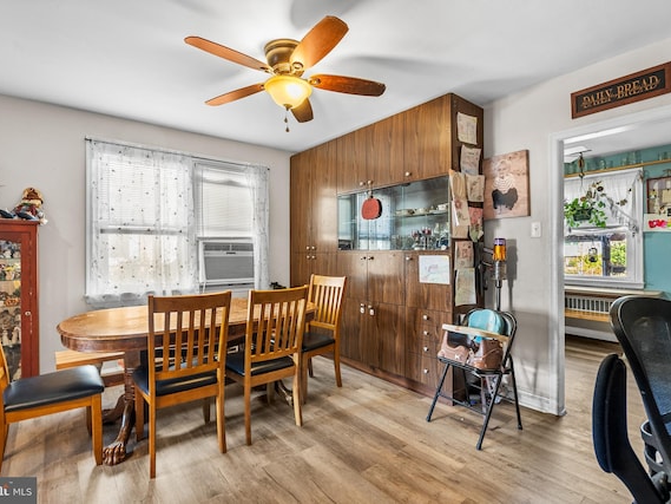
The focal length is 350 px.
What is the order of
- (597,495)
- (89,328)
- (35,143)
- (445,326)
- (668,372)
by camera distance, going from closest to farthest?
(668,372)
(597,495)
(89,328)
(445,326)
(35,143)

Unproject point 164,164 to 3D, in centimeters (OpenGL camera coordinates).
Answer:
(-176, 89, -353)

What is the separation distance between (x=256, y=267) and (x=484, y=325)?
266 cm

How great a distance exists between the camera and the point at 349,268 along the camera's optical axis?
12.1 feet

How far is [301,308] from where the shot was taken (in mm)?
2410

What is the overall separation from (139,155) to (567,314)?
546 cm

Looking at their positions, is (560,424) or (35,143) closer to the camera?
(560,424)

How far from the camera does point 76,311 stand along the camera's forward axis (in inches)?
122

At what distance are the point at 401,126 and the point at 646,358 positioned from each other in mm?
2598

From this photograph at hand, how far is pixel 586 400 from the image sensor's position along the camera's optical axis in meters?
2.83

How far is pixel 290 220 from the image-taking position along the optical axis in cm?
458

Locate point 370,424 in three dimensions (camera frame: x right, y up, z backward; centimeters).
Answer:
(25, -121, -243)

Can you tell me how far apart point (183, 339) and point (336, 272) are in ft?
6.64

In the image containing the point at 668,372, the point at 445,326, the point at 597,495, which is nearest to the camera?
the point at 668,372

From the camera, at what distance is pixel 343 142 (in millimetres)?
3775

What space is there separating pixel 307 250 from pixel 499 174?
90.5 inches

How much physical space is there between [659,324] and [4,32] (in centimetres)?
344

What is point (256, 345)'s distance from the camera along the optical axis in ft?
7.34

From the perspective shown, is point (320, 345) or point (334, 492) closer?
point (334, 492)

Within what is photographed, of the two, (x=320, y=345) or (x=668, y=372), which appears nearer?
(x=668, y=372)

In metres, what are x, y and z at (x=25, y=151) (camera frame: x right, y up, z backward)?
(-2.62, 0.85, -2.90)

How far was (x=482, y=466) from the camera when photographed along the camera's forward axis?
1.95 m

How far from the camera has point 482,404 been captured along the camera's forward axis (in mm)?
2586
